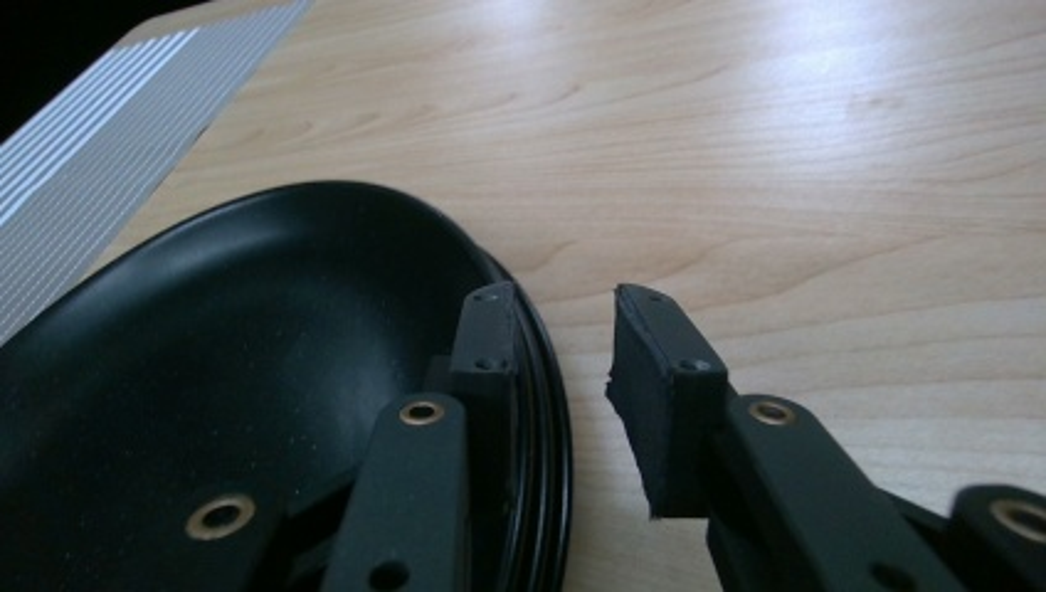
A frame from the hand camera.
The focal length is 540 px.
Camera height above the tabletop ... 0.144 m
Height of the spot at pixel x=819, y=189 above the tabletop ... 0.000 m
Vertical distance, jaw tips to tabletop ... 0.052 m
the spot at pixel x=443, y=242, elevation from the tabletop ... 0.037 m
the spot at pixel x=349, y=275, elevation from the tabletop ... 0.027 m
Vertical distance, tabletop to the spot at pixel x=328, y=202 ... 0.040 m
